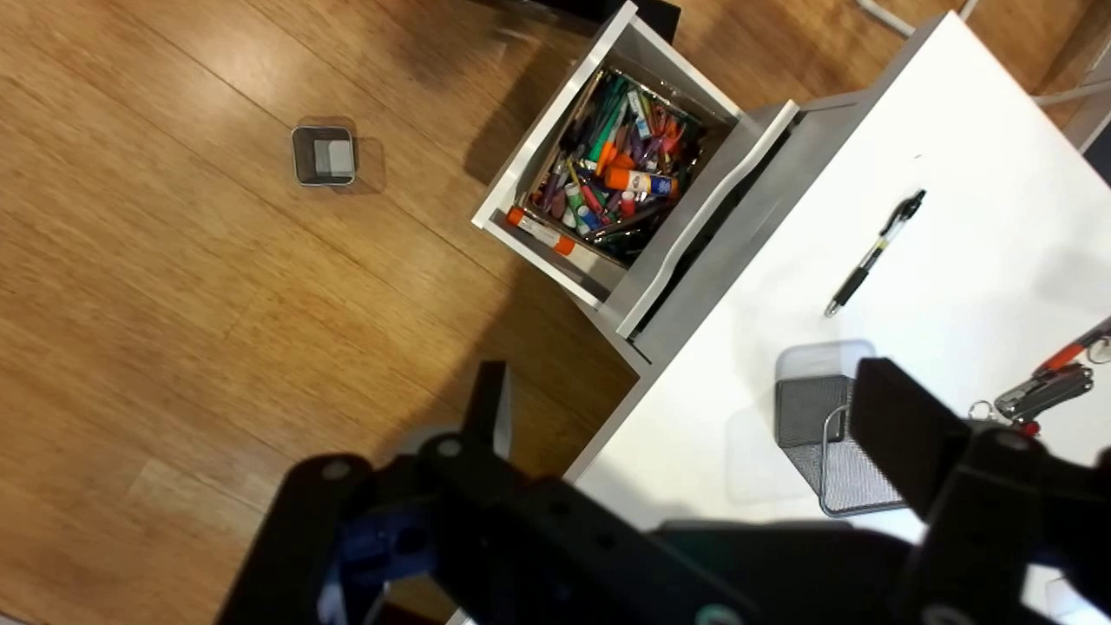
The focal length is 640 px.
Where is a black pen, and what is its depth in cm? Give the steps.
Pixel: (908, 207)
Edges: (825, 316), (920, 190)
Span in pixels = sqrt((920 - 825)^2 + (316 - 190)^2) = 158 px
Physical span: about 14.1 cm
Depth = focal length * physical span / span in pixels = 640 * 14.1 / 158 = 57.1 cm
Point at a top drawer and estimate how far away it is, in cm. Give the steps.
Pixel: (630, 42)
Edges: (545, 273), (698, 71)
Span in pixels = sqrt((698 - 545)^2 + (273 - 71)^2) = 253 px
Physical span: about 31.6 cm
Depth = focal length * physical span / span in pixels = 640 * 31.6 / 253 = 79.9 cm
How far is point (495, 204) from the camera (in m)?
0.78
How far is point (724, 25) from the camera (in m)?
1.23
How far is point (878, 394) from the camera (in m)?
0.15
